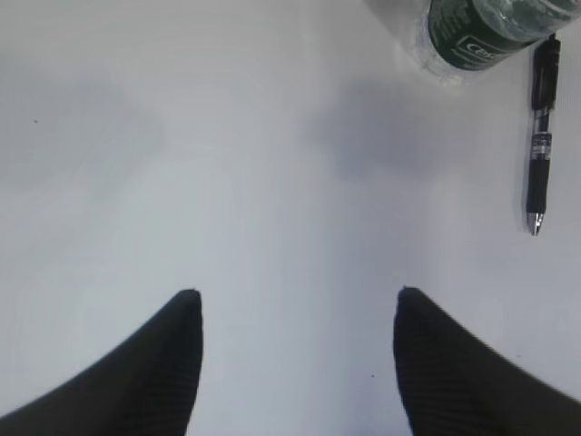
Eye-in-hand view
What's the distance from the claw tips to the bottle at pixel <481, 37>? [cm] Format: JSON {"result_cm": 20.7}
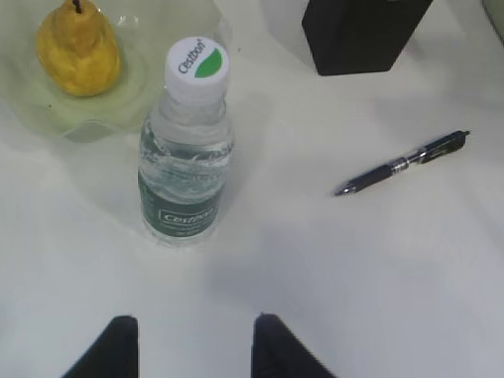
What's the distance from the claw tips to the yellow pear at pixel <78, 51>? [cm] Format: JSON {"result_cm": 32.9}
